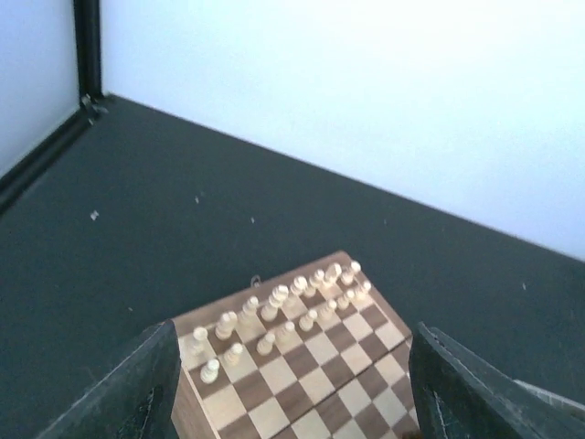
fingers to the board at pixel (348, 363) forward along the tool axis = 217 mm
the board at pixel (348, 363) L/R of the jaws = right
